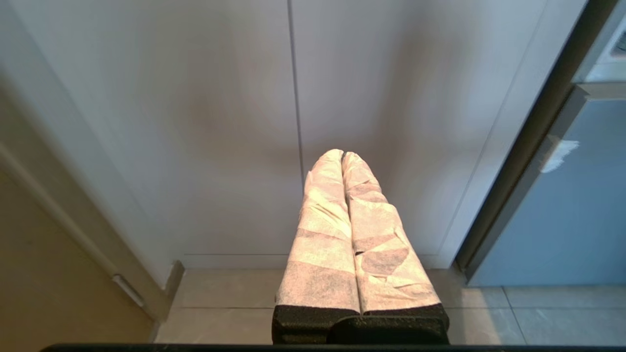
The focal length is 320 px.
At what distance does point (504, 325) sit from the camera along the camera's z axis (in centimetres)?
107.3

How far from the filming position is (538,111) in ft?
2.448

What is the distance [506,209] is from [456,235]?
223 millimetres

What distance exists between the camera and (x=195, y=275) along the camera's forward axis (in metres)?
1.247

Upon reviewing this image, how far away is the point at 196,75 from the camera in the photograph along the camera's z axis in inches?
26.53

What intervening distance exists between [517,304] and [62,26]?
4.859 ft

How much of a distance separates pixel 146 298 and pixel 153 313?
0.076 metres

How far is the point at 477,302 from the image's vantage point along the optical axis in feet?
3.700

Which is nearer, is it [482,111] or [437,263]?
[482,111]

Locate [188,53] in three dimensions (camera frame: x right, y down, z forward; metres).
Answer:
(-0.246, -0.243, 0.638)

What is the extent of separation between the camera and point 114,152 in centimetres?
82.5

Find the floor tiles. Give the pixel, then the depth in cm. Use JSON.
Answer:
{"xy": [538, 313], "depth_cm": 109.3}

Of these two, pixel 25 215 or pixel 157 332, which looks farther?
pixel 157 332

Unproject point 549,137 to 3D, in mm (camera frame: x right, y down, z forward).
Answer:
(531, -86, 719)

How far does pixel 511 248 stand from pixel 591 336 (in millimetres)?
430

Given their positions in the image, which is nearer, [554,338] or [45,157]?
[45,157]

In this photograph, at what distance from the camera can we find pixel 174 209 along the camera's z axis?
996mm

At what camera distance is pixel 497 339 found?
1.036m

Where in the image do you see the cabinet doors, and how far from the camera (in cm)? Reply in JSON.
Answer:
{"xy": [289, 99], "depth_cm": 71.2}
